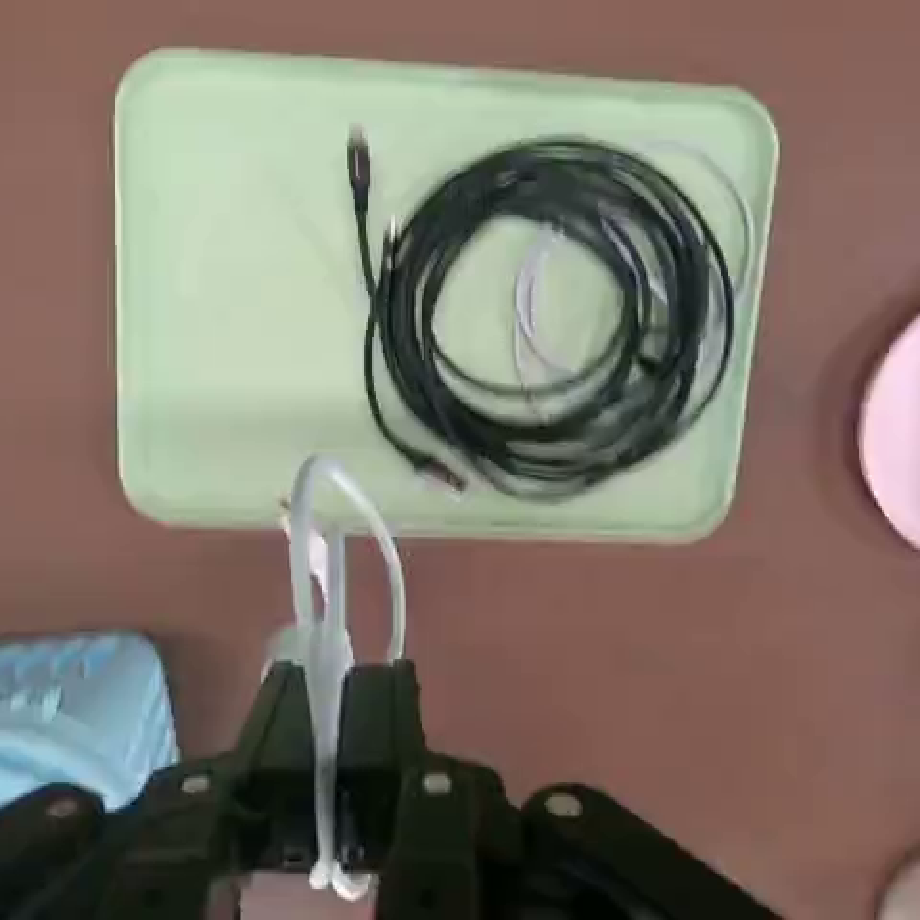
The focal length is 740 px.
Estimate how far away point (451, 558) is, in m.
0.47
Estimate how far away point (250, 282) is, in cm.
43.5
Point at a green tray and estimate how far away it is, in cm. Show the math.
Location: (240, 311)
Opposite edges: (118, 282), (756, 325)
Size in the image = sqrt((756 - 118)^2 + (325 - 282)^2) = 639 px
Physical size: about 38.4 cm
Distance from the camera = focal length * physical size / size in the image = 740 * 38.4 / 639 = 44.5 cm
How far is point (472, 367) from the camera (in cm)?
45.1
